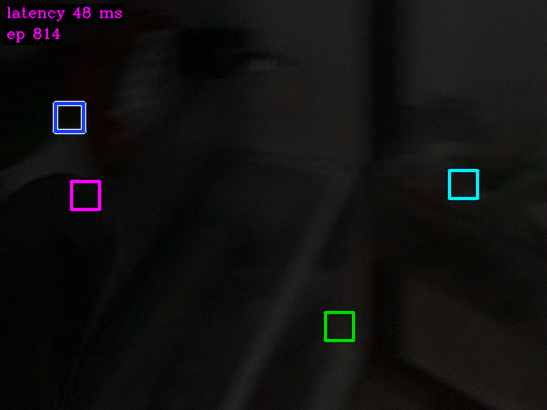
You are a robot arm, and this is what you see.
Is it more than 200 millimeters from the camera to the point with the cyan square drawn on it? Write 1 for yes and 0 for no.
1

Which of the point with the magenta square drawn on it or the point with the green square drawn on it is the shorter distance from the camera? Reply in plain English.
Checking the point with the magenta square drawn on it against the point with the green square drawn on it, the one with less depth is the point with the magenta square drawn on it.

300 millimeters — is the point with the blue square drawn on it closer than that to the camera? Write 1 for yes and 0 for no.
0

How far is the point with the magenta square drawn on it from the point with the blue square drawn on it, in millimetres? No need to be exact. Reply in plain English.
The point with the magenta square drawn on it and the point with the blue square drawn on it sit about 420 millimeters from each other.

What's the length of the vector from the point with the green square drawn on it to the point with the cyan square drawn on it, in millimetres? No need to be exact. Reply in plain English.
The straight-line distance between the point with the green square drawn on it and the point with the cyan square drawn on it is 351 millimeters.

